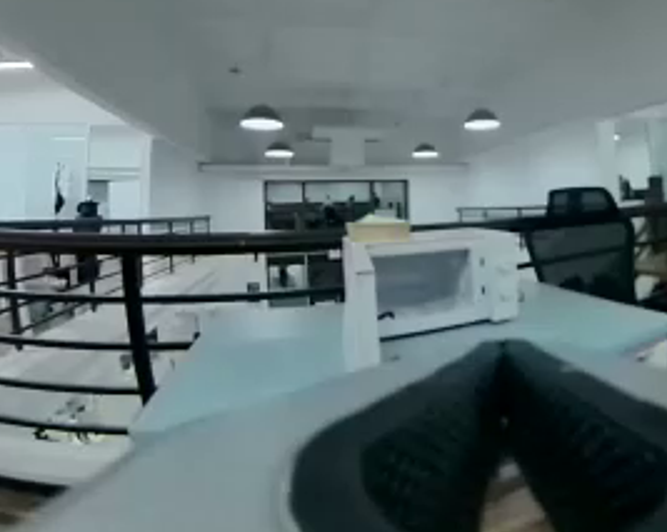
Measure how far pixel (618, 258) and the microwave located at (433, 283) are from each other. -> Approximately 0.95 m.
Are the camera and pixel (568, 315) separated by more than 2 m? -> no
How far is the microwave located at (433, 283) from where the picture was taken? -> About 1.25 m.
